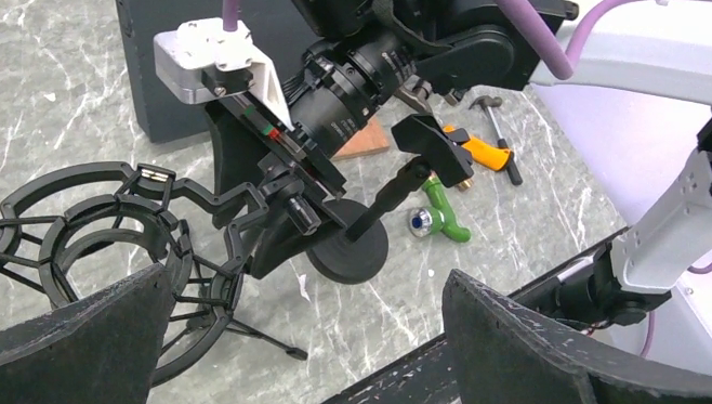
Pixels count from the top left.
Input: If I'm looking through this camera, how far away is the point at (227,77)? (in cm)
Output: About 24.4 cm.
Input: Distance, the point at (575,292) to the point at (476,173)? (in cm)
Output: About 22.1 cm.
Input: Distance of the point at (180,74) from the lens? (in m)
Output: About 0.236 m.
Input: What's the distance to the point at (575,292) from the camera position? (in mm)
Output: About 627 mm.
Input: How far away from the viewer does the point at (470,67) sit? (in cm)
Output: About 28.2 cm.
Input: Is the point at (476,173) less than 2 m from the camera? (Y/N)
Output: Y.
